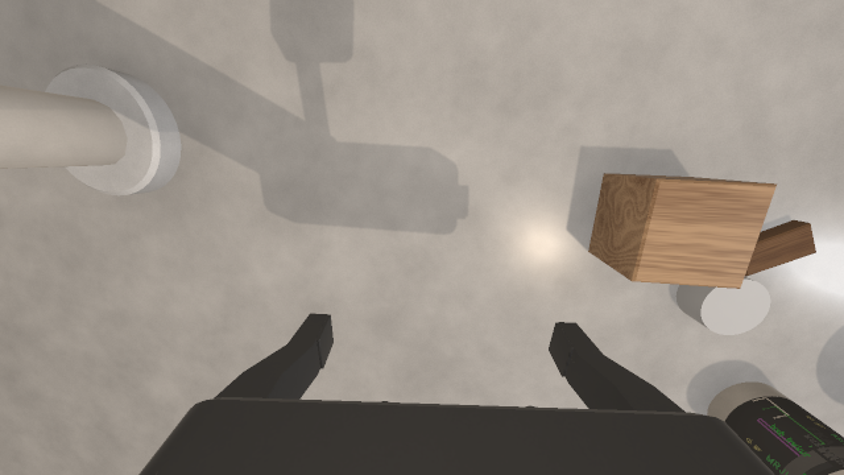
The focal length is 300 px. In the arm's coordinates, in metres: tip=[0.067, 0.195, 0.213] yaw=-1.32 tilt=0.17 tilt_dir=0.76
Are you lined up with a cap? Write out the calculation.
Cap: pixel (725, 306)
Where the gripper would land: (445, 248)
Offset right in the image ≈ 0.191 m
Offset up in the image ≈ -0.022 m
Image right, in the arm's axes = (cos(yaw), sin(yaw)) = (cos(-1.32), sin(-1.32)) = (0.248, -0.969)
Image up, in the arm's axes = (-sin(yaw), cos(yaw)) = (0.969, 0.248)
Move = offset right × image right + offset up × image up = 0.191 × (0.248, -0.969) + (-0.022) × (0.969, 0.248) = (0.026, -0.191) m
New position = tip + move = (0.067, 0.195) + (0.026, -0.191) = (0.093, 0.004) m
Distance to move = √(0.026² + (-0.191)²) = 0.193 m
Lined up (within 0.02 m)? 0.193 ≥ 0.02, so no
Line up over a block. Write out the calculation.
Block: pixel (679, 227)
Where the gripper would land: (445, 248)
Offset right in the image ≈ 0.123 m
Offset up in the image ≈ 0.037 m
Image right, in the arm's axes = (cos(yaw), sin(yaw)) = (cos(-1.32), sin(-1.32)) = (0.248, -0.969)
Image up, in the arm's axes = (-sin(yaw), cos(yaw)) = (0.969, 0.248)
Move = offset right × image right + offset up × image up = 0.123 × (0.248, -0.969) + 0.037 × (0.969, 0.248) = (0.066, -0.110) m
New position = tip + move = (0.067, 0.195) + (0.066, -0.110) = (0.133, 0.085) m
Distance to move = √(0.066² + (-0.110)²) = 0.128 m
Lined up before moving (within 0.02 m)? 0.128 ≥ 0.02, so no
